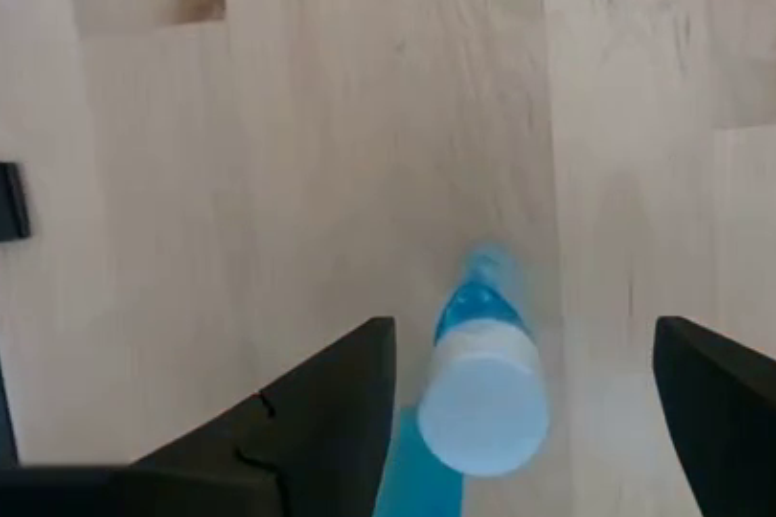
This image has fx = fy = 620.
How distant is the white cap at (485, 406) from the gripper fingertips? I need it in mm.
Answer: 16 mm
